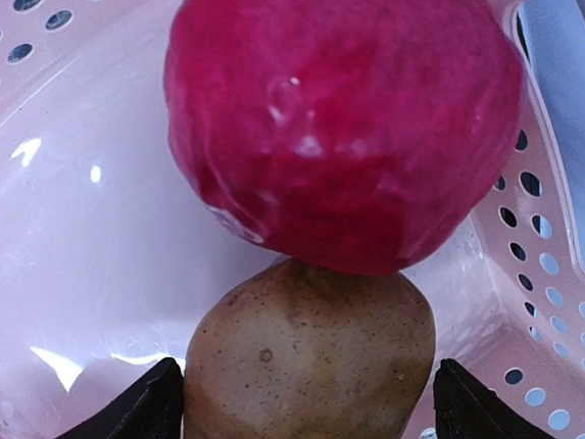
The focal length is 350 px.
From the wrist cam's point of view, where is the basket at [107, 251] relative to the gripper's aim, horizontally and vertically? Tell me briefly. 6.7 cm left and 2.8 cm up.
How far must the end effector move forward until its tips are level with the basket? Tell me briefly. 2.4 cm.
